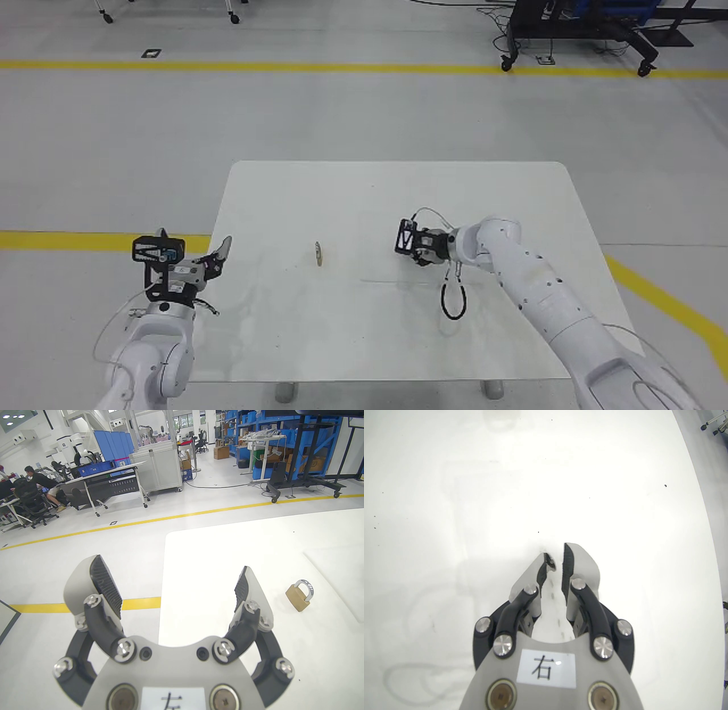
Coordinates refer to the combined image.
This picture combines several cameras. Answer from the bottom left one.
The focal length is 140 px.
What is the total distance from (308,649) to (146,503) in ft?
9.855

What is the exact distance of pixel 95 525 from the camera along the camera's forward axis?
2.473 m

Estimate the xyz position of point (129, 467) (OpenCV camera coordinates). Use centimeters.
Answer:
(-82.1, -160.7, 229.0)

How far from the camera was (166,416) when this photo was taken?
7.322ft

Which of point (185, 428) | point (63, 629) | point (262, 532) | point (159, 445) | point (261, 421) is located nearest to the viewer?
point (262, 532)

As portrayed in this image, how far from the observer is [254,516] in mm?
1787

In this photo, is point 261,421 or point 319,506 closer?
point 319,506

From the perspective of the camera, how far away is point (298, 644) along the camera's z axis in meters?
0.217

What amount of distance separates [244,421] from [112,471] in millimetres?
4498

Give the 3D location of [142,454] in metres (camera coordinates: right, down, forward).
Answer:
(-0.673, -2.036, 2.538)

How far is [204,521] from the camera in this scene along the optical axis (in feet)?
6.315

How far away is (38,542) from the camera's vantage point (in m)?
2.433

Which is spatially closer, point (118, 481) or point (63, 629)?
point (63, 629)

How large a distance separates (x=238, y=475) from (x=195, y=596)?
3875 mm

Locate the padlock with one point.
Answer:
(298,596)

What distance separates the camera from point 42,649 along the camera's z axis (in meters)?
1.017

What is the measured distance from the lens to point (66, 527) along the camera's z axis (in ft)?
8.778

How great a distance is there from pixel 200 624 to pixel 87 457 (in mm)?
4127
